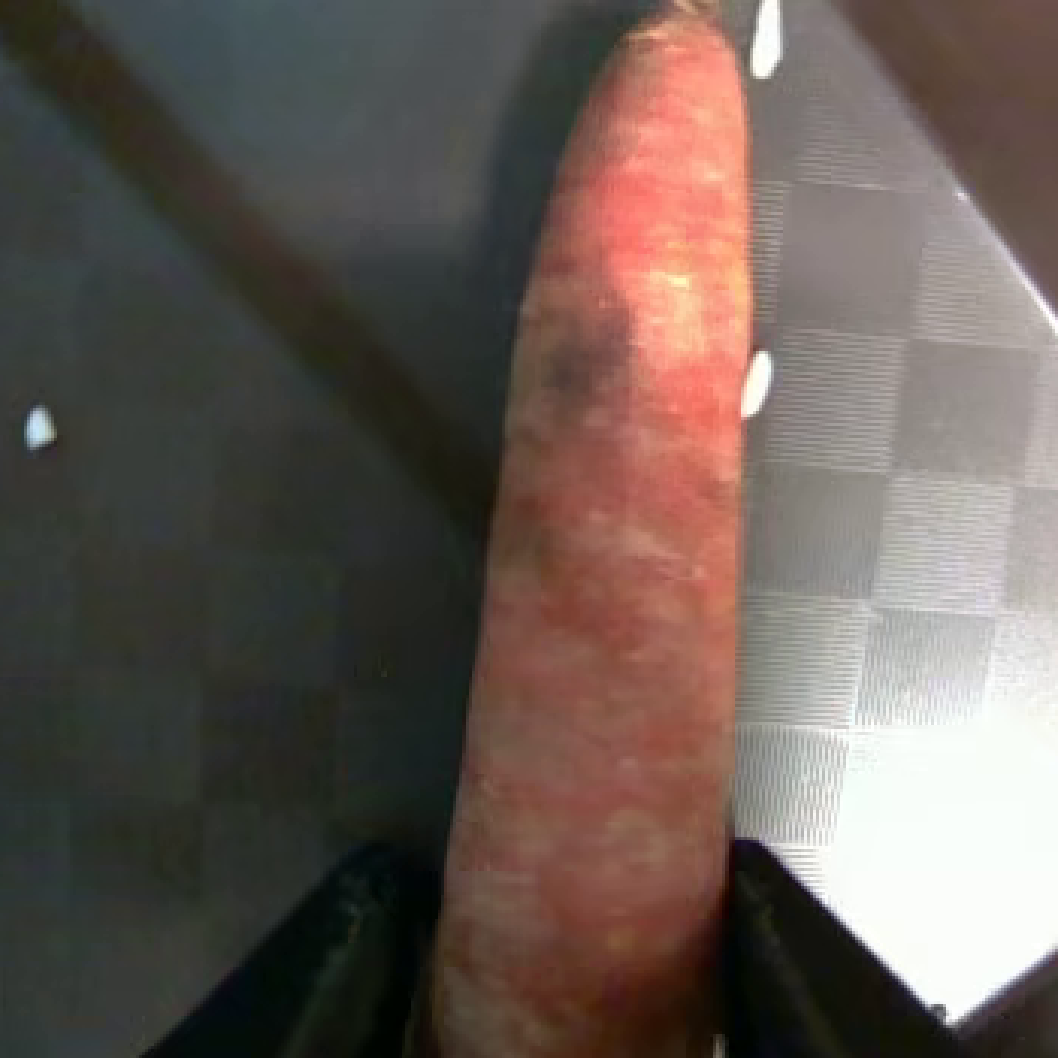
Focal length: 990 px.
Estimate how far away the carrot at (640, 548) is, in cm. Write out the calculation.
Real size ≈ 1.9 cm
Edge pixels: (493, 539), (734, 555)
Size in the image = √((734 - 493)² + (555 - 539)²) = 242 px
Distance = focal length × real size / size in the image = 990 × 1.9 / 242 = 7.8 cm
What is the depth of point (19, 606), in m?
0.092
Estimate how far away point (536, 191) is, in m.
0.086
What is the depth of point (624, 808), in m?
0.074
